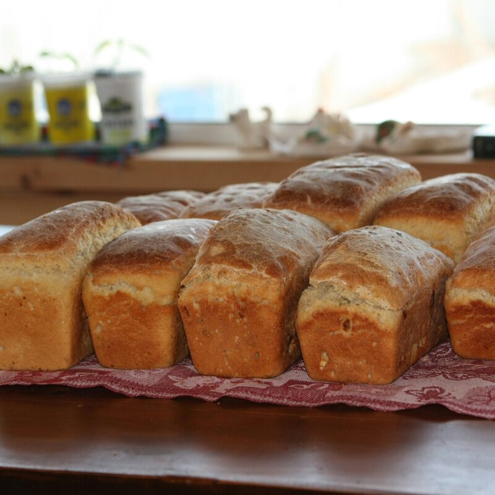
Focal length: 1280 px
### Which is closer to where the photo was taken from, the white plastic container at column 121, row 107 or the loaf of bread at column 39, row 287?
The loaf of bread

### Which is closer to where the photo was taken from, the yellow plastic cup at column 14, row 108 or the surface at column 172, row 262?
The surface at column 172, row 262

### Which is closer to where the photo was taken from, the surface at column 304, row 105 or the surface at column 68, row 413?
The surface at column 68, row 413

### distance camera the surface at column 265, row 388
41.4 inches

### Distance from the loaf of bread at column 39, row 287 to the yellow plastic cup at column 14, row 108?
32.9 inches

